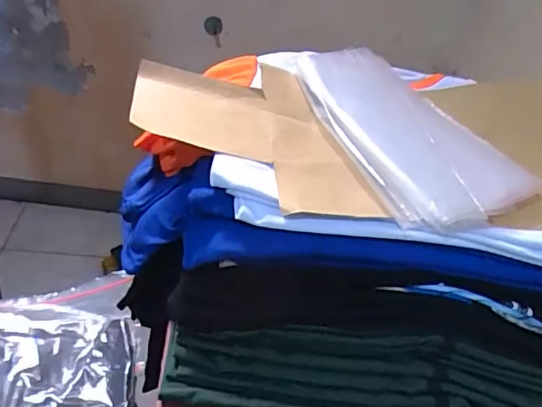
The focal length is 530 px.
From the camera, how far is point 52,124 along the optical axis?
1639 millimetres

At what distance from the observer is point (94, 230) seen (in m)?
1.736

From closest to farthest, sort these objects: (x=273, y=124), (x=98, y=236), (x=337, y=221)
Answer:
1. (x=337, y=221)
2. (x=273, y=124)
3. (x=98, y=236)

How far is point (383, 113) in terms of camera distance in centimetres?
65.0

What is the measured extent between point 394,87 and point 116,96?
1.081m

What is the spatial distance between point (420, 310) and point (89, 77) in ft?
4.249

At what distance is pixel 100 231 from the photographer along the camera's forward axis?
1.727 metres

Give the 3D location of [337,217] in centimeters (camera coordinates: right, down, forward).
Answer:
(6.5, 1.4, 51.7)

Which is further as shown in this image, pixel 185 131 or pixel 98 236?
pixel 98 236

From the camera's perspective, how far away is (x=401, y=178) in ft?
1.782

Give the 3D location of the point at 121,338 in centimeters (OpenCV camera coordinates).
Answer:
(-19.9, 17.9, 69.9)

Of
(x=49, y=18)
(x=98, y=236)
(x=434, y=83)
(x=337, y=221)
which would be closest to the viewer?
(x=337, y=221)

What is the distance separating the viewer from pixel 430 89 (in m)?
0.780

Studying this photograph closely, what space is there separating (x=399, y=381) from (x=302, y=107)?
333 mm

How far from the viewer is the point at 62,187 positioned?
1798mm

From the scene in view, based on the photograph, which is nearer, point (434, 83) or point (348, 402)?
point (348, 402)

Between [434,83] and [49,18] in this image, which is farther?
[49,18]

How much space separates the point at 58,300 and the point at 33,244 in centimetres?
100.8

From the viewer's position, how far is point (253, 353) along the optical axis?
1.812 ft

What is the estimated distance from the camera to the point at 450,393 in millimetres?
546

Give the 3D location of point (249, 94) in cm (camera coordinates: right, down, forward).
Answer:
(-2.6, -13.1, 62.7)

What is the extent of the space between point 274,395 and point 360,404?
0.087m

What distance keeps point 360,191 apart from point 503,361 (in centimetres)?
22.9
